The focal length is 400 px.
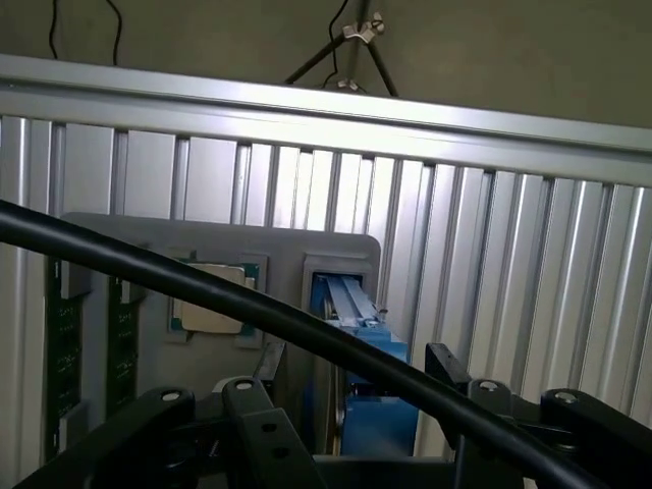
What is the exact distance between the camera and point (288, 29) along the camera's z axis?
3.586ft

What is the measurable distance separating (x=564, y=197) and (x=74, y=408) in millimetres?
345

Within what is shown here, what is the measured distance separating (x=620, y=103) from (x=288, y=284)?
1311 mm

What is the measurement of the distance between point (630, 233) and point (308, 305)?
8.78 inches

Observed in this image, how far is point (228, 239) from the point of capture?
25.2 cm

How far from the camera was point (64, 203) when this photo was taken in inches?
10.00

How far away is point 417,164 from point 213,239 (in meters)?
0.139

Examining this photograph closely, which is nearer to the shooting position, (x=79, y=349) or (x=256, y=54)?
(x=79, y=349)

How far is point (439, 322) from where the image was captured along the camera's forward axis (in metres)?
0.268

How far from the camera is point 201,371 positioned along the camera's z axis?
26.1 centimetres

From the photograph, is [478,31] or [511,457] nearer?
[511,457]

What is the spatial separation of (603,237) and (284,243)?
0.699ft

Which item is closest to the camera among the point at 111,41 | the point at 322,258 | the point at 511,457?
the point at 511,457

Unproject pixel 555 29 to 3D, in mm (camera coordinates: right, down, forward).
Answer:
(653, -624, 1124)

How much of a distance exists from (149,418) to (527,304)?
0.253 m

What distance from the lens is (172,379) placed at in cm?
26.2

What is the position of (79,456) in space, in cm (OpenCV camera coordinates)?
(-4.6, 3.9, 7.4)

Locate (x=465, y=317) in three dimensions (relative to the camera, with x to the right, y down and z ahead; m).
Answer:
(0.094, 0.046, 0.269)

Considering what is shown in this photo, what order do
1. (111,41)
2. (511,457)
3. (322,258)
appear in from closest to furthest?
(511,457), (322,258), (111,41)

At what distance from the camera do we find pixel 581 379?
27.4 centimetres

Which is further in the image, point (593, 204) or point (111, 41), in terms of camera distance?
point (111, 41)

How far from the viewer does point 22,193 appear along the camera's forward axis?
0.254 metres

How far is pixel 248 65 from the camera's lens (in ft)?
3.577
